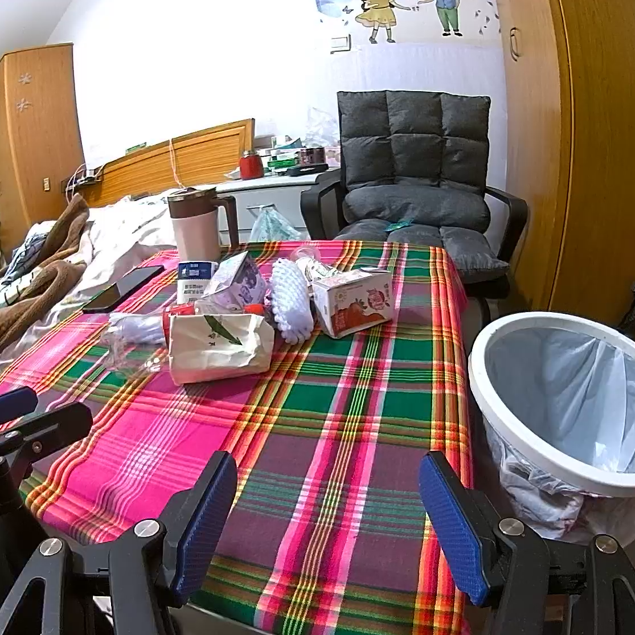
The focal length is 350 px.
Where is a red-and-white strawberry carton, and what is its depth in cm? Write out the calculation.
Pixel: (353, 300)
Opposite edges: (317, 311), (391, 293)
Size in pixels = sqrt((391 - 317)^2 + (311 - 293)^2) = 76 px
Actual size: about 7.5 cm
Depth = focal length * actual size / size in pixels = 350 * 7.5 / 76 = 34.5 cm
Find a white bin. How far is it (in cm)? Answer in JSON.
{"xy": [590, 429], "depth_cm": 33.2}
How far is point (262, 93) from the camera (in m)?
1.167
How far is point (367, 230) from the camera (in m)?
0.807
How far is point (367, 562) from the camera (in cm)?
16.3
